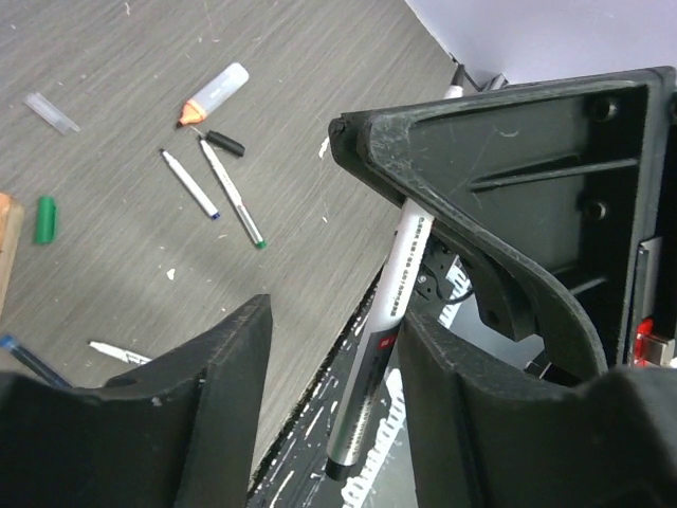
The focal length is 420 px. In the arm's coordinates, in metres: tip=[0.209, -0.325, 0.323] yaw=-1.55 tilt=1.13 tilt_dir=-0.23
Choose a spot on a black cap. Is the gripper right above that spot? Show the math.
Black cap: pixel (336, 471)
Where the gripper would land: (332, 302)
Gap right in the picture ≈ -0.001 m
Gap up in the picture ≈ -0.055 m
Picture right, in the arm's axes = (cos(yaw), sin(yaw)) = (cos(-1.55), sin(-1.55)) = (0.021, -1.000)
Picture up, in the arm's axes = (-sin(yaw), cos(yaw)) = (1.000, 0.021)
Move = gap right · picture right + gap up · picture up = -0.001 · (0.021, -1.000) + (-0.055) · (1.000, 0.021) = (-0.055, 0.000) m
Target = tip + move = (0.209, -0.325) + (-0.055, 0.000) = (0.154, -0.325) m
Distance to move = √((-0.055)² + 0.000²) = 0.055 m
Lined up (within 0.02 m)? 0.055 ≥ 0.02, so no
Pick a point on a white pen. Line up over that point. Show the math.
White pen: pixel (209, 209)
Where the gripper would land: (332, 302)
Gap right in the picture ≈ 0.008 m (as if seen from straight overhead; perspective puts the point's pixel left of the landing spot)
Gap up in the picture ≈ 0.114 m
Picture right, in the arm's axes = (cos(yaw), sin(yaw)) = (cos(-1.55), sin(-1.55)) = (0.021, -1.000)
Picture up, in the arm's axes = (-sin(yaw), cos(yaw)) = (1.000, 0.021)
Move = gap right · picture right + gap up · picture up = 0.008 · (0.021, -1.000) + 0.114 · (1.000, 0.021) = (0.114, -0.006) m
Target = tip + move = (0.209, -0.325) + (0.114, -0.006) = (0.323, -0.331) m
Distance to move = √(0.114² + (-0.006)²) = 0.114 m
Lined up already (within 0.02 m)? 0.114 ≥ 0.02, so no
